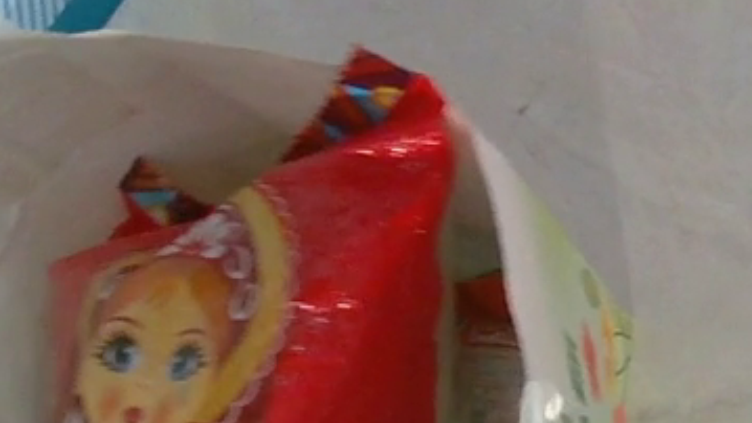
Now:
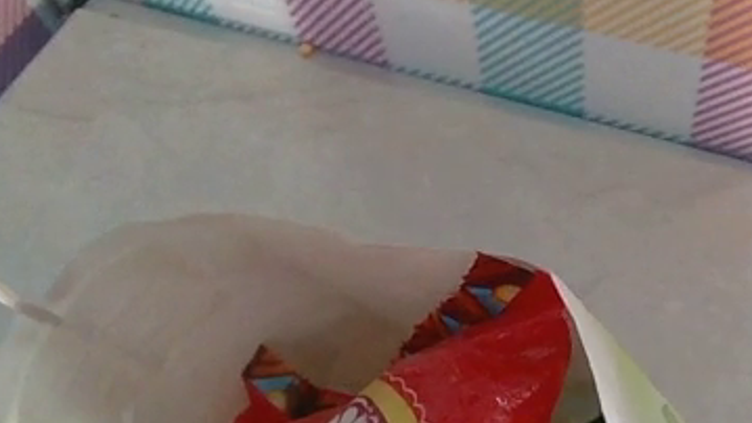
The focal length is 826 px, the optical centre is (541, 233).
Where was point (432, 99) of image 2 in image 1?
out of view
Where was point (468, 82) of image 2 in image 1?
out of view
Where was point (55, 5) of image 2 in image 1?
out of view
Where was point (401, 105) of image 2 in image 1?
out of view
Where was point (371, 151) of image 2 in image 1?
out of view
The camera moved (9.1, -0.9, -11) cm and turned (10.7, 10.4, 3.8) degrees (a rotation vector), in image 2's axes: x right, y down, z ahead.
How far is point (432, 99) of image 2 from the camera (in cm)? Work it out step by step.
Same point in image 1: out of view, so can't triangulate
Depth by eye ≈ 66.6 cm
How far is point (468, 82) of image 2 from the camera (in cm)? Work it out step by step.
Same point in image 1: out of view, so can't triangulate
Depth by eye ≈ 68.4 cm
